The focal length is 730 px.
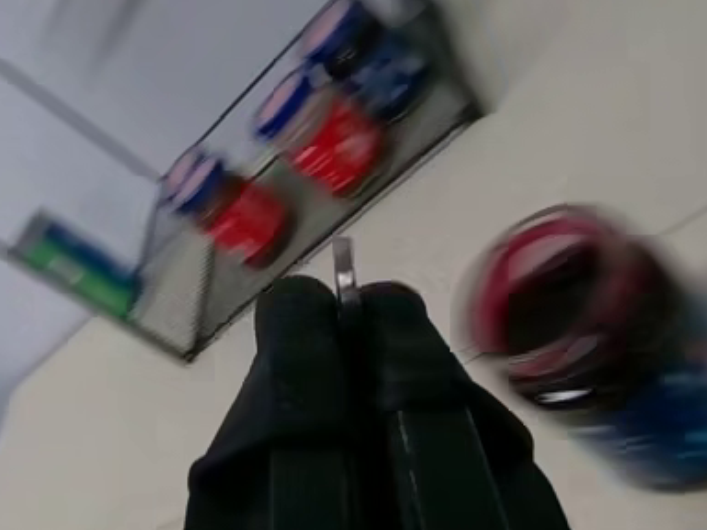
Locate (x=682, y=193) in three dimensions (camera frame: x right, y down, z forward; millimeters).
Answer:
(127, -28, 299)

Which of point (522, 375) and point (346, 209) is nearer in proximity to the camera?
point (522, 375)

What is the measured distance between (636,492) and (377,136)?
0.29m

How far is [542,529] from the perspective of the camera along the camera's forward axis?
0.209 ft

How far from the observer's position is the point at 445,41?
0.53 meters

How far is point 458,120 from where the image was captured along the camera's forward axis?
0.45 m

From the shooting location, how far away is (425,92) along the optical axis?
19.69 inches

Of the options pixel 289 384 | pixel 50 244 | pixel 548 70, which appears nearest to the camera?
pixel 289 384

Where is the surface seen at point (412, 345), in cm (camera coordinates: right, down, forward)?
(0.6, 0.9, 8.0)

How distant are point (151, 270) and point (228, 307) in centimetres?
18.2

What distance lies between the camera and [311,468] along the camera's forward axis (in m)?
0.06

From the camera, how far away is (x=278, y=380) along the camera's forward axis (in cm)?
7.1

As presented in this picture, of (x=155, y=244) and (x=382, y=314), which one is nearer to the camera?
(x=382, y=314)

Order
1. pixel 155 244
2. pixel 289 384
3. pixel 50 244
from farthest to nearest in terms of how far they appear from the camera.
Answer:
pixel 155 244 → pixel 50 244 → pixel 289 384

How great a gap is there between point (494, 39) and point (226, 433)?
0.46 metres

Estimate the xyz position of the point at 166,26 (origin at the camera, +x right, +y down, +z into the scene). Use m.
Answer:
(-0.166, -0.212, 0.623)

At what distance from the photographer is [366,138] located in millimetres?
473

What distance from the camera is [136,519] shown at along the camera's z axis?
47.4 cm

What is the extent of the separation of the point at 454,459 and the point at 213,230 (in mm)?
474

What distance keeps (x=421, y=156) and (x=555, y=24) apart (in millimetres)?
109

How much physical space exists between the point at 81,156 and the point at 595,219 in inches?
24.26

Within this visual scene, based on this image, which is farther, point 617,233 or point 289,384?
point 617,233

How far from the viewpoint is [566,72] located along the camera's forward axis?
0.41 meters
